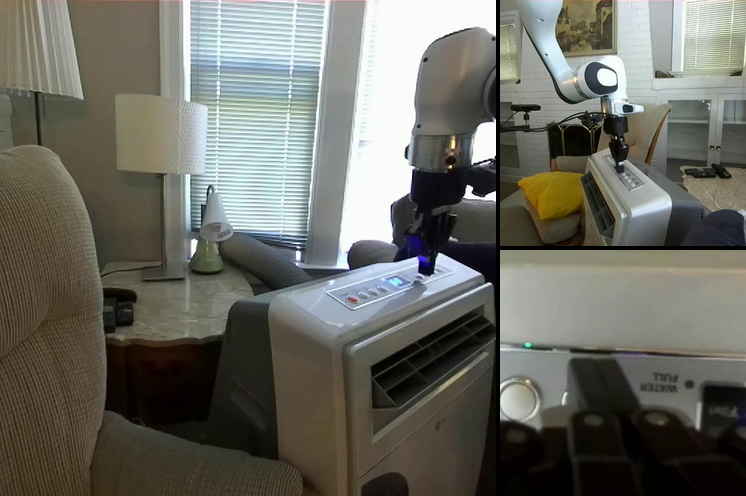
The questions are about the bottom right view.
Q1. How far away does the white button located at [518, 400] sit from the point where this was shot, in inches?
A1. Around 7.3 inches

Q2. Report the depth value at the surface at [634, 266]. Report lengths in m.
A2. Around 0.182 metres

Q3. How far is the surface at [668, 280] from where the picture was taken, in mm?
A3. Around 182 millimetres

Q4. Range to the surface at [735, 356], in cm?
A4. Around 19.0 centimetres

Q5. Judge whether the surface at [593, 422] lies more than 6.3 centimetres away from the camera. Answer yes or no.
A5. Yes

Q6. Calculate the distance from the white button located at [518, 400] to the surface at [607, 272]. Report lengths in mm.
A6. Around 52 millimetres

